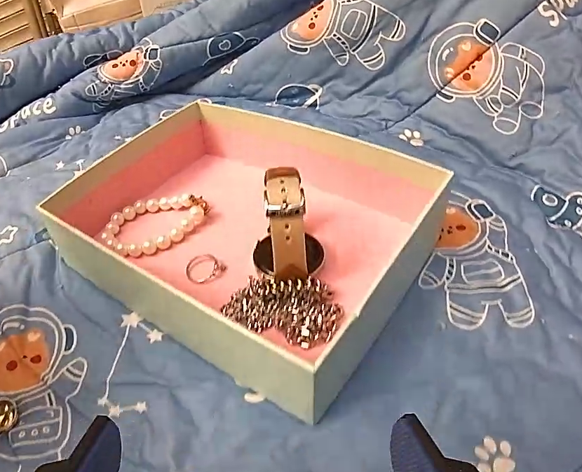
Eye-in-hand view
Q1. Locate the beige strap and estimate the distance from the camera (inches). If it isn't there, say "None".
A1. (287,223), 8 inches

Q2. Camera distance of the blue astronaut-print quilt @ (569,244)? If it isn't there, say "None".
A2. 10 inches.

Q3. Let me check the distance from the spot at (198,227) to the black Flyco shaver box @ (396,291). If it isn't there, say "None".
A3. None

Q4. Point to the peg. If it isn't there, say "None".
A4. None

